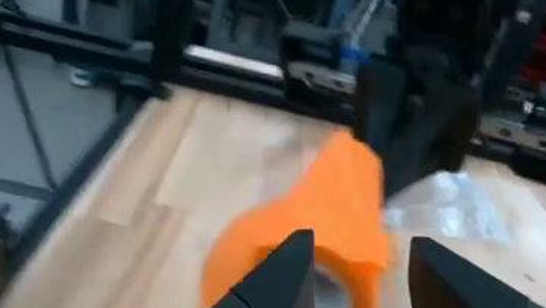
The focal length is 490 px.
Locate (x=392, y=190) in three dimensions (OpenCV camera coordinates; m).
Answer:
(0.061, 0.019, 0.241)

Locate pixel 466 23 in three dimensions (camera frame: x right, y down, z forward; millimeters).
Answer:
(102, -68, 250)

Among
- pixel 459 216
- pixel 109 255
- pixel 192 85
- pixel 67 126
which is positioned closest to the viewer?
pixel 109 255

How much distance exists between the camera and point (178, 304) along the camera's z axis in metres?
0.318

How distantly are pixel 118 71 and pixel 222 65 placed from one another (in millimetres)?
137

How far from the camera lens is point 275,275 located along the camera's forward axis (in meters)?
0.081

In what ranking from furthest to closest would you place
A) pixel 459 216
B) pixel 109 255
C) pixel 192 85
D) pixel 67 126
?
1. pixel 67 126
2. pixel 192 85
3. pixel 459 216
4. pixel 109 255

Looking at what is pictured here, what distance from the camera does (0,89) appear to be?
7.475 ft

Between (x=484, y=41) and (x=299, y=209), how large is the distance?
0.159 metres

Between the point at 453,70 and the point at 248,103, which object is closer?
the point at 453,70

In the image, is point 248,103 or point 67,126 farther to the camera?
point 67,126

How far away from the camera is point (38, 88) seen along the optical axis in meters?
2.388

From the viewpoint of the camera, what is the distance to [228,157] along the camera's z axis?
0.508 m

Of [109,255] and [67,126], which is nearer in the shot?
[109,255]

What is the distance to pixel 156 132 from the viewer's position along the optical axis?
1.700 feet

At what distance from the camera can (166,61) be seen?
632 mm

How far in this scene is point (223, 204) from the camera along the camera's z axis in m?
0.431

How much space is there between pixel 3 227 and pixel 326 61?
0.711 feet

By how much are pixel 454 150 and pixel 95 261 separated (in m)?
0.243

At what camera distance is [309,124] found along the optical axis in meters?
0.634

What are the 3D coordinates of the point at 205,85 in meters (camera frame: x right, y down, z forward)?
(-0.085, -0.088, 0.647)

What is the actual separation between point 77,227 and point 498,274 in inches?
14.07

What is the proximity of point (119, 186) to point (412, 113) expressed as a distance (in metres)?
0.259
